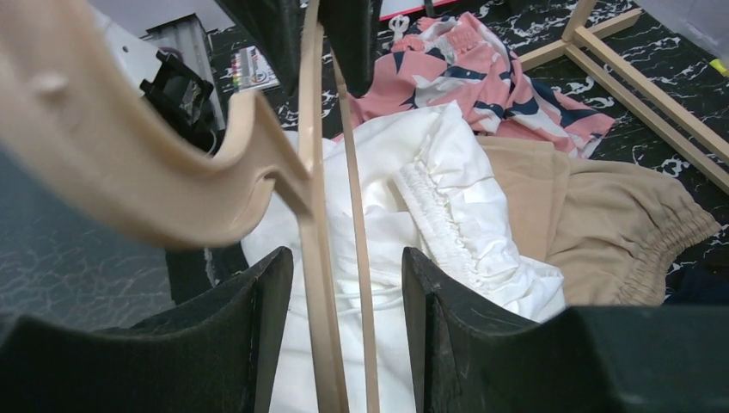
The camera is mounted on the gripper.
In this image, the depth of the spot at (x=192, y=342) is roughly 0.06m.
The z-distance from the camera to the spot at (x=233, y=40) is 0.67m.
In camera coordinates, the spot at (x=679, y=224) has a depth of 0.41m.
